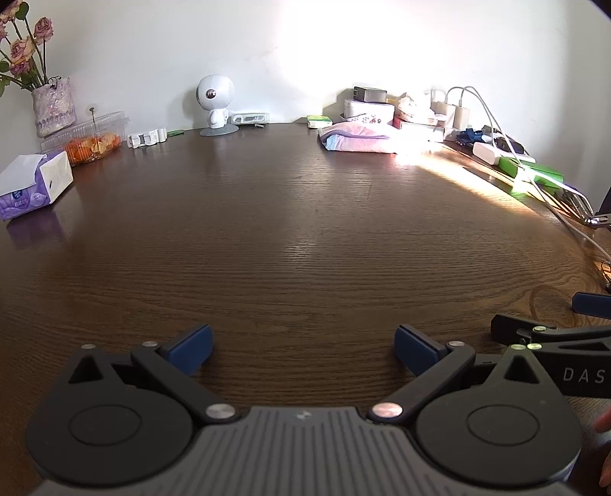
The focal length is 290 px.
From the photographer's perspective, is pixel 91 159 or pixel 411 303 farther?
pixel 91 159

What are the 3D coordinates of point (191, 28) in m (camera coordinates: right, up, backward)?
(-0.263, 0.527, -0.454)

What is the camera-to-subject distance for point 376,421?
5.7 centimetres

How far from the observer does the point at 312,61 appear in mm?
525

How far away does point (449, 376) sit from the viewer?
0.07m

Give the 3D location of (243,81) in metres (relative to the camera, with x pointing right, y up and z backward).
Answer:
(-0.143, 0.403, -0.550)

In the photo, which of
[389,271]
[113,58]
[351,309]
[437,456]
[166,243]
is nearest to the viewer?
[437,456]

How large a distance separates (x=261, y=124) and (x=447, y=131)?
0.42 meters

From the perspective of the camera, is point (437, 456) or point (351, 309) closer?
point (437, 456)

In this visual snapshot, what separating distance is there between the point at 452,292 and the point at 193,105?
26.26 inches

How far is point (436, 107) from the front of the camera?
0.55 meters

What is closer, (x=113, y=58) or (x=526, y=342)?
(x=526, y=342)

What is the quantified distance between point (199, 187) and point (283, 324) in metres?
0.23

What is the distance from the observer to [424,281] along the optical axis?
0.20 m

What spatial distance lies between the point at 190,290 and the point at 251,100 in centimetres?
55.5

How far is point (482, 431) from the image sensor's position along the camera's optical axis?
45 mm

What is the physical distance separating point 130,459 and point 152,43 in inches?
30.39

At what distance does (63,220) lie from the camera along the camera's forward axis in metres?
0.27

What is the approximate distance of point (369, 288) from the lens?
0.19 m

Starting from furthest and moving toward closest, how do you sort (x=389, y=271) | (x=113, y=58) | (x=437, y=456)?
(x=113, y=58) → (x=389, y=271) → (x=437, y=456)

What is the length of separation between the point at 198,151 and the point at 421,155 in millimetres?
381

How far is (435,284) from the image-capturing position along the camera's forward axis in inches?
7.57

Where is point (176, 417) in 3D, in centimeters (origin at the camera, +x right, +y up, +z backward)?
(-3.0, -3.7, -5.4)
